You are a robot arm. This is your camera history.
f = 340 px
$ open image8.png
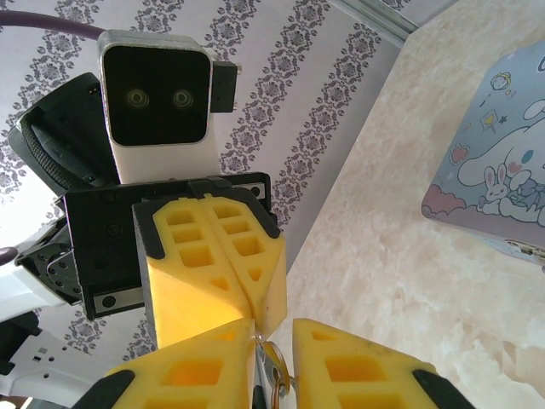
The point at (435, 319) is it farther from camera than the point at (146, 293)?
yes
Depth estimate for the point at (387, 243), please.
The depth is 0.413m.
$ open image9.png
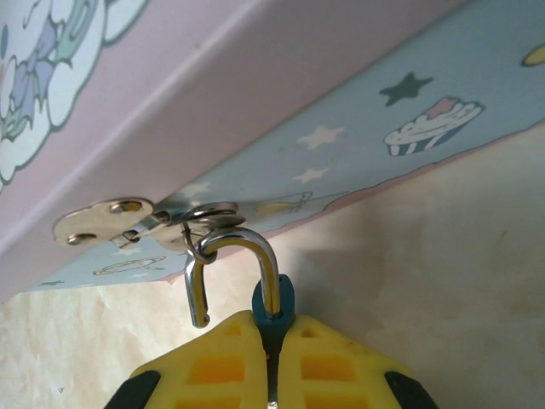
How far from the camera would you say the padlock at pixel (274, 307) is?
0.085m.
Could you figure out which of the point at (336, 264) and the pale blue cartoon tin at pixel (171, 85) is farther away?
The point at (336, 264).
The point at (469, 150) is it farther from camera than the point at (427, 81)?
yes
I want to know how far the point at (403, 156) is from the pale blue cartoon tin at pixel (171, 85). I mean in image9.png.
Around 0.052m, point to point.
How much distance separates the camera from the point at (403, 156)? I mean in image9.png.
The point at (403, 156) sits about 0.071m away.
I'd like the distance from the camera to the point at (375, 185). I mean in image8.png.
Roughly 0.513m.
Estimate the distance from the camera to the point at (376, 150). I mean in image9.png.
Roughly 0.064m.
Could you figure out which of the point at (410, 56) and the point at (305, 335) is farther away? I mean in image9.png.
The more distant is the point at (305, 335).
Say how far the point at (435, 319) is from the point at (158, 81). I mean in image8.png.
That's roughly 0.283m.
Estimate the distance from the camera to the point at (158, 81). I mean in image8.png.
It's 0.138m away.
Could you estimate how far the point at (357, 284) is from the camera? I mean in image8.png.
I'd say 0.432m.
